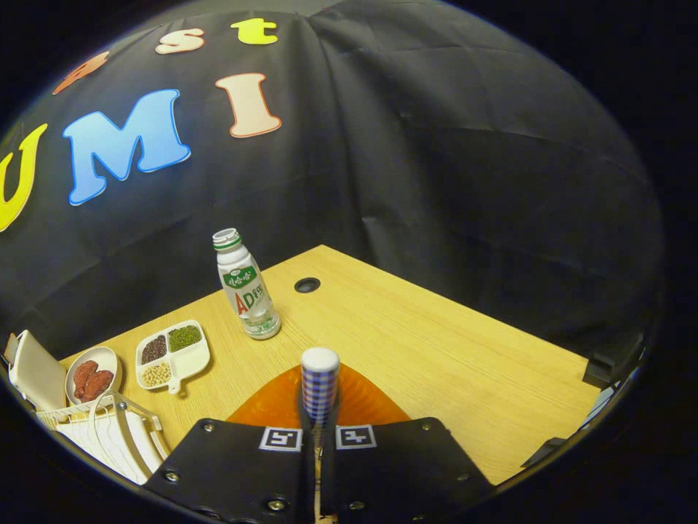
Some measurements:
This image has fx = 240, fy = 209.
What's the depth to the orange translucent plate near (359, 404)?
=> 8.7 centimetres
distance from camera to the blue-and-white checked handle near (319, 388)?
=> 7.8 centimetres
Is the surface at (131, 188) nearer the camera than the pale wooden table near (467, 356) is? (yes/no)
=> No
